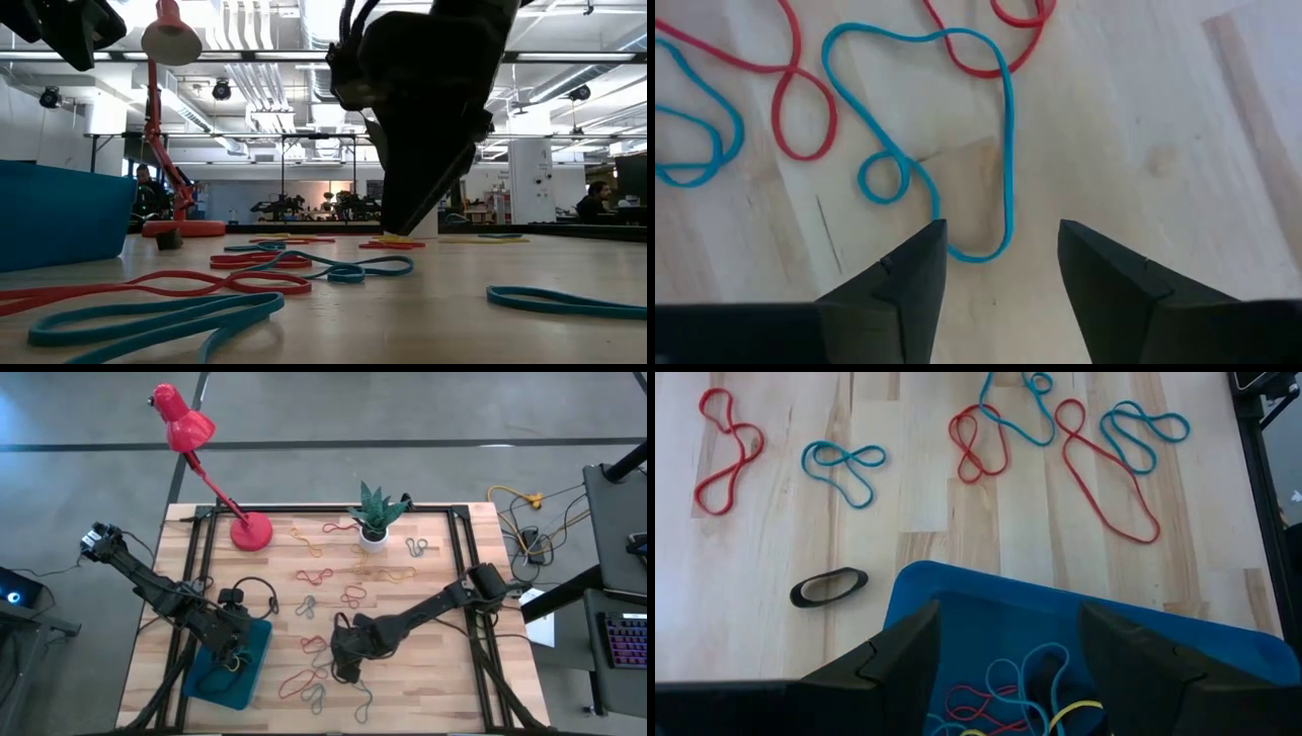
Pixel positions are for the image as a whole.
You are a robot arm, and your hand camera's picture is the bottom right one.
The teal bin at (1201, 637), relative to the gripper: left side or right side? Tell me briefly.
Right.
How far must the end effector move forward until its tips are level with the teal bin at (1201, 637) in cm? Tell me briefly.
Something like 10.4 centimeters.
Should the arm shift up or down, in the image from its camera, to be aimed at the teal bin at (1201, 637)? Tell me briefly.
Down.
